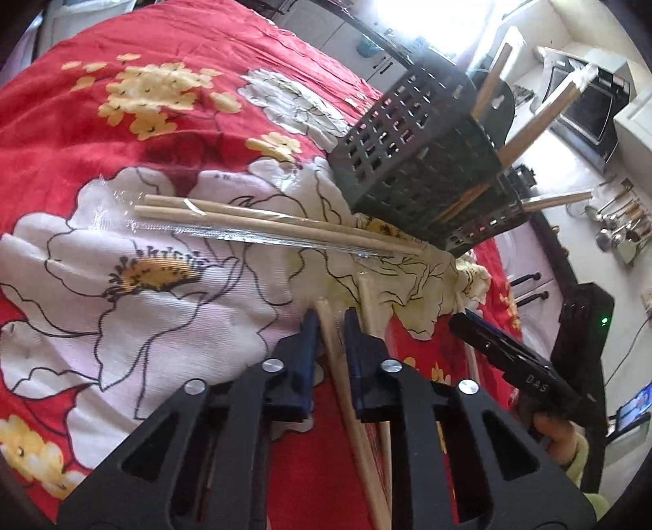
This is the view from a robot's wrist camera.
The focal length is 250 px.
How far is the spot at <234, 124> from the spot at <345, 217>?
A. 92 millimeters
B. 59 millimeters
A
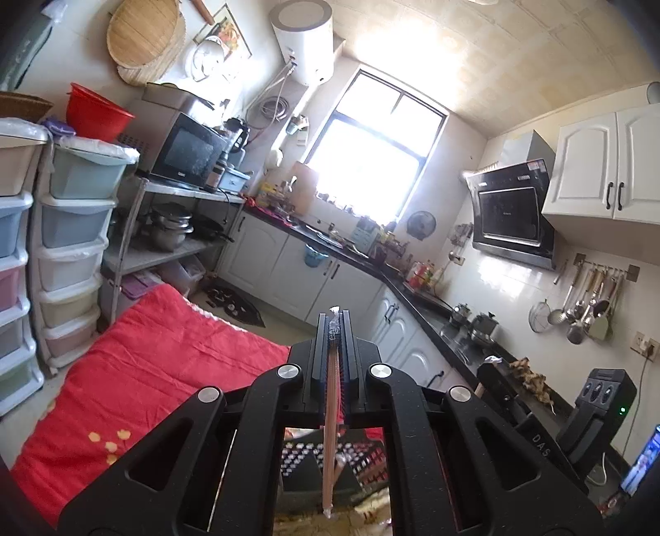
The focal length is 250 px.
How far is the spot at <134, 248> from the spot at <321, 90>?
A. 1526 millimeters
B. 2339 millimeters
B
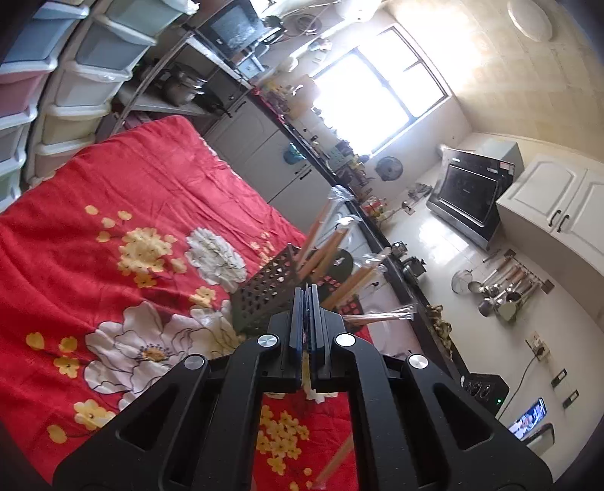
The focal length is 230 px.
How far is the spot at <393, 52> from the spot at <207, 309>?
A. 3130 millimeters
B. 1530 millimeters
A
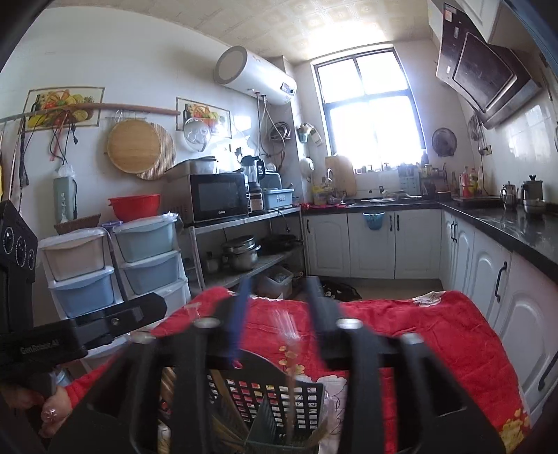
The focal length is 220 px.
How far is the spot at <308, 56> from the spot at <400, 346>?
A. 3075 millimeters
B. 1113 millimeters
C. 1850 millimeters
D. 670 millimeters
A
